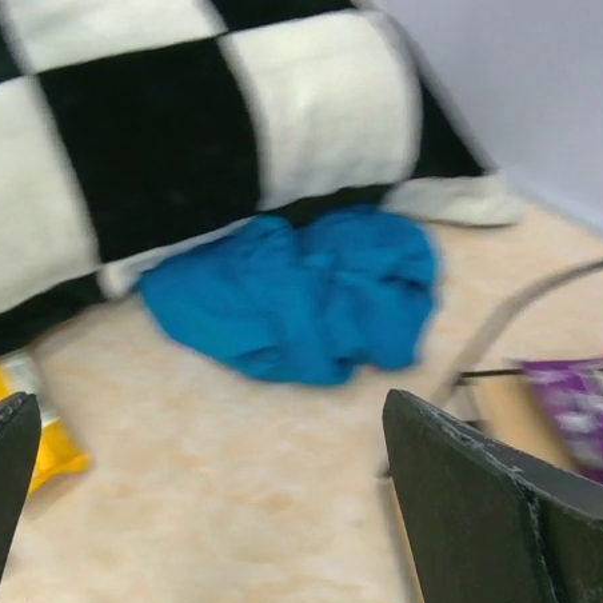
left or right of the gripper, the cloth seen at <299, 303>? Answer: right
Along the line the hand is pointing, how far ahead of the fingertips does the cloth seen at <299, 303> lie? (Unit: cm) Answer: 22.6 centimetres
